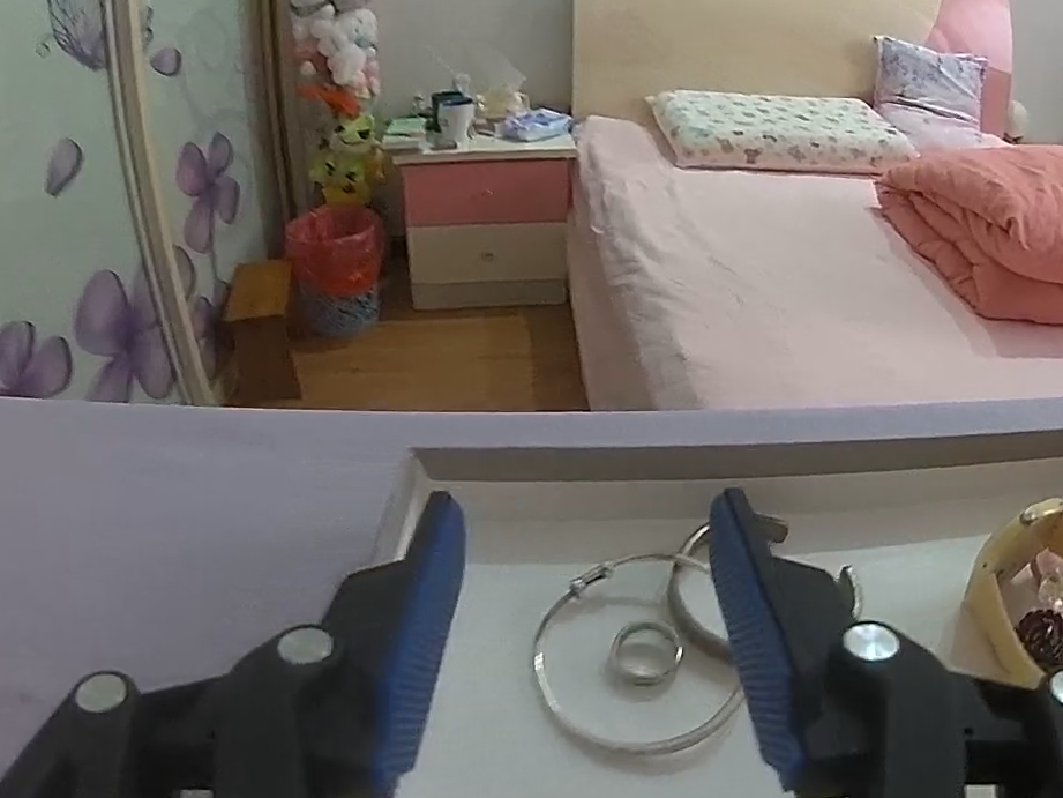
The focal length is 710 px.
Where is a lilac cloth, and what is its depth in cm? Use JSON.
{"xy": [10, 551], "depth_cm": 21.8}
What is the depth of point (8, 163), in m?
0.767
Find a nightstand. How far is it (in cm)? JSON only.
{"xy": [485, 207], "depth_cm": 182.1}
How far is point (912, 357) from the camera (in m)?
0.974
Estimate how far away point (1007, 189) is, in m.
1.050
